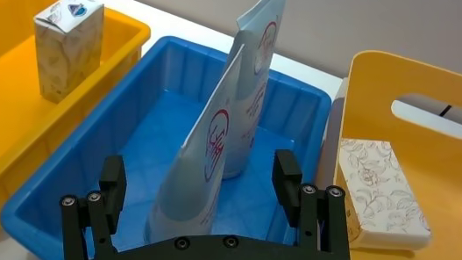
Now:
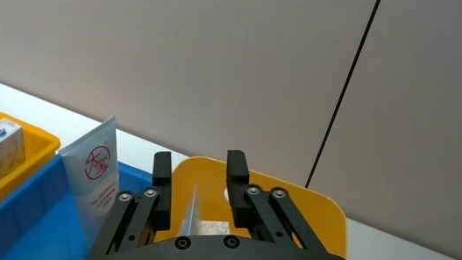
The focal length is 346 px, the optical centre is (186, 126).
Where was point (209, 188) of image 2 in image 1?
[369, 97]
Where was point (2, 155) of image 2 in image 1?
[80, 42]
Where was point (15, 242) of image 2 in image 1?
hidden
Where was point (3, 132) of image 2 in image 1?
[82, 8]
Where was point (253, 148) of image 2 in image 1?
[402, 48]
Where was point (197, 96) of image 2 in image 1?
out of view
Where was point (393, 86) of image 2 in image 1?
out of view
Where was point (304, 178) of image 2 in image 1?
out of view
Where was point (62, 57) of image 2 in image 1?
out of view
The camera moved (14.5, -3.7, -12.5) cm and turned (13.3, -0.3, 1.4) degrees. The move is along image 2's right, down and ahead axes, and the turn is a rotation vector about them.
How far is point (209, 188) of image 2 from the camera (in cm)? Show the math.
In image 1: (369, 97)
Lens distortion: small
Without the rotation = (369, 97) rotated by (-13.3, 0.3, -1.4) degrees = (373, 173)
Parallax in x = 373 - 209 = 164 px
Pixels from centre = 373 - 186 = 187 px
Depth = (focal length * move right - pixels from centre * move ahead) / parallax = (346 * 14.5 - 187 * (-12.5)) / 164 = (5017 - (-2337.5)) / 164 = 7354.5 / 164 = 44.8 cm
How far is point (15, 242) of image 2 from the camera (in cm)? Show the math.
In image 1: hidden, so can't triangulate
Depth by eye: about 42.7 cm
